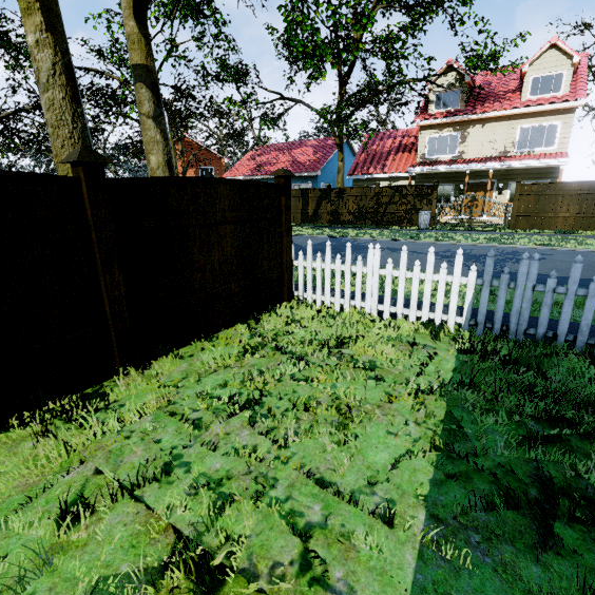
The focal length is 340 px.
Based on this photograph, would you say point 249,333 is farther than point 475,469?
Yes

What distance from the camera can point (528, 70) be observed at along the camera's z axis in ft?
61.7

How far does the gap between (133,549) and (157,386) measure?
175 cm

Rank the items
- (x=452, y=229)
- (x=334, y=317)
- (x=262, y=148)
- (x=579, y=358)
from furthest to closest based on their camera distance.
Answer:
(x=262, y=148), (x=452, y=229), (x=334, y=317), (x=579, y=358)

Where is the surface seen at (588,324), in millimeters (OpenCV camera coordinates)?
(3454, 322, 4047)

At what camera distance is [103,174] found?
3.16 m

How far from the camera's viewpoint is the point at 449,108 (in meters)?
21.2

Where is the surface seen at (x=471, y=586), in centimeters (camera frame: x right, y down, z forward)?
(84, 140, 163)

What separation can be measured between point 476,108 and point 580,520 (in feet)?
78.4

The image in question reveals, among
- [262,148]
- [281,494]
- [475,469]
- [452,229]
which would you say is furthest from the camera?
[262,148]

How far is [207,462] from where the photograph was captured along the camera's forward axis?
2.41 metres

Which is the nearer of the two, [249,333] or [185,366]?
[185,366]

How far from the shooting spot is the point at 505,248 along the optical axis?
13202 millimetres

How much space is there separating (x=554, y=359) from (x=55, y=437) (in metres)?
4.94

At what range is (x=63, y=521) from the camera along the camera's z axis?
1973 mm

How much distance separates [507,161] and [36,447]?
22.6 meters

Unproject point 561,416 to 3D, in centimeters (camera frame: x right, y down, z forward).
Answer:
(214, 96, 275)

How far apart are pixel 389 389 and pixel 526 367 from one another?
5.26 feet

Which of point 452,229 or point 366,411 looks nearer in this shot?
point 366,411

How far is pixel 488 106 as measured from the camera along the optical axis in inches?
788

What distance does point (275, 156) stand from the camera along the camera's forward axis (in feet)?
104

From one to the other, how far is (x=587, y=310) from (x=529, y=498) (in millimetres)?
2956

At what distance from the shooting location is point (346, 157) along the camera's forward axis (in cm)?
3161
